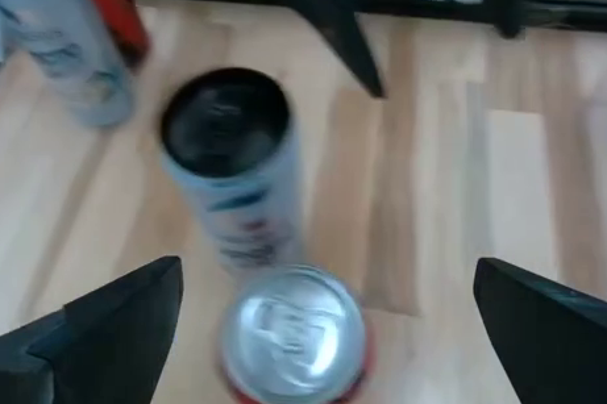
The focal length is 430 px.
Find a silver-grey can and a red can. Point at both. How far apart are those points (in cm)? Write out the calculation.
Silver-grey can: pixel (228, 162), depth ~ 16.6 cm
Red can: pixel (294, 344), depth ~ 16.1 cm
Offset across the image ~ 7.3 cm
Depth offset = 16.6 - 16.1 = 0.5 cm
Straight-line distance = sqrt(offset across the image**2 + depth offset**2) = sqrt(7.3**2 + 0.5**2) = 7.3 cm
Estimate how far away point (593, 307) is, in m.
0.08
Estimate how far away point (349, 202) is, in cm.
32.5
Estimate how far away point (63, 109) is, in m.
0.38
